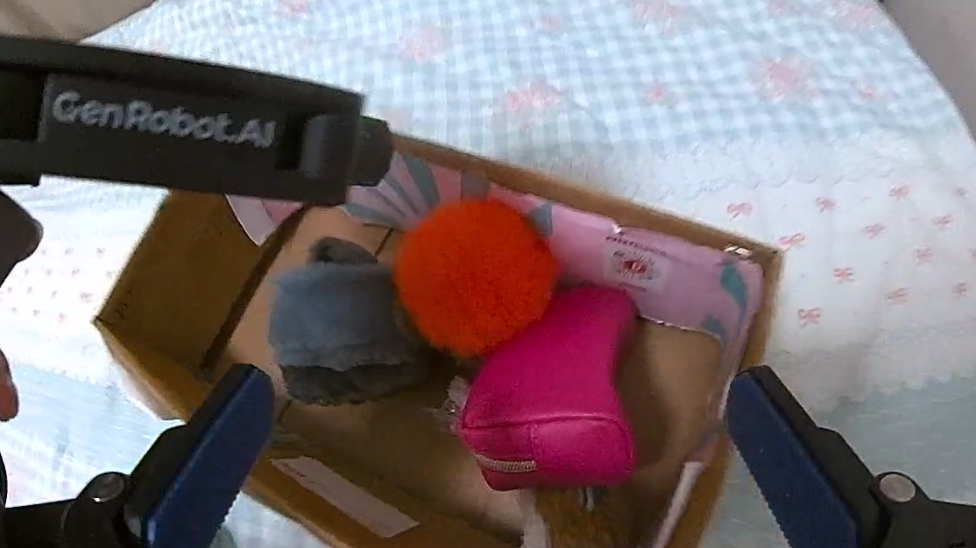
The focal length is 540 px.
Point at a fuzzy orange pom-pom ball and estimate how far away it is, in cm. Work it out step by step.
Pixel: (474, 270)
Endpoints: (410, 317), (534, 230)
Size in the image = √((534 − 410)² + (317 − 230)²) = 151 px
Physical size ≈ 6.9 cm
Distance = focal length × physical size / size in the image = 540 × 6.9 / 151 = 24.7 cm
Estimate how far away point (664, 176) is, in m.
0.328
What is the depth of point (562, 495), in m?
0.196
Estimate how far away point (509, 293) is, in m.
0.228
